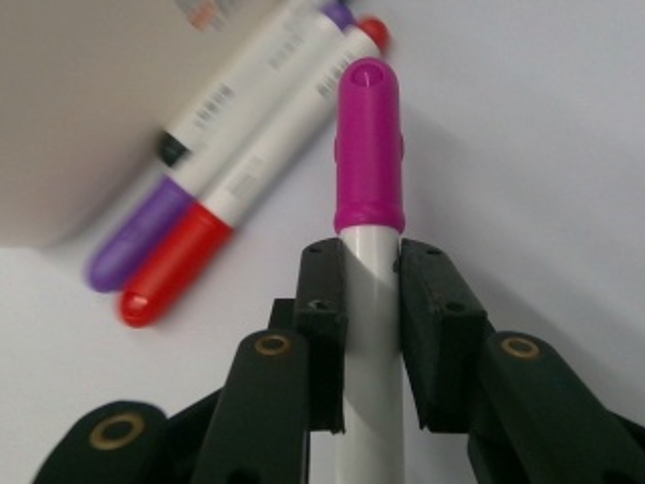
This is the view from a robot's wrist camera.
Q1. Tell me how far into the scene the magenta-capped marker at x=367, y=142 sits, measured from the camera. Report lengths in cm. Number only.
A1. 10

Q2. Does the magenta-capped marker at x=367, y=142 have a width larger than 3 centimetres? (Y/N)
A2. N

